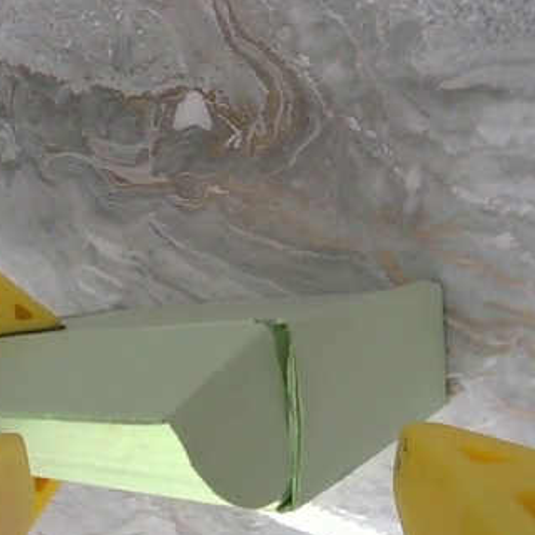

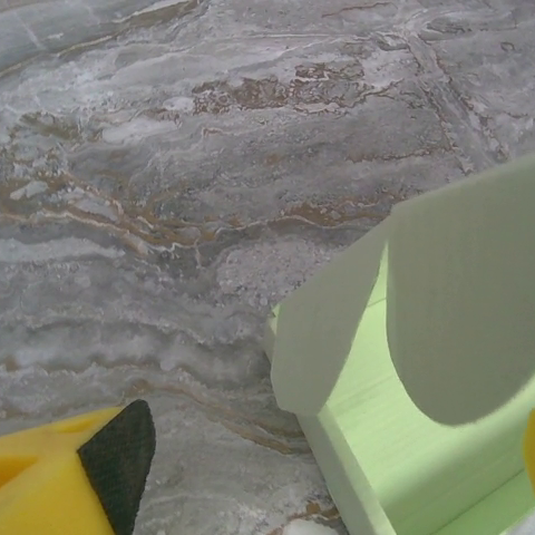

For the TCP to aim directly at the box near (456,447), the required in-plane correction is 2.2 inches to the right and 3.4 inches down.
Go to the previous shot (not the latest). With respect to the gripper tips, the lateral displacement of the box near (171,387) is 0.3 inches to the left.
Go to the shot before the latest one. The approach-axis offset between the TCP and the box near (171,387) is 1.3 inches.
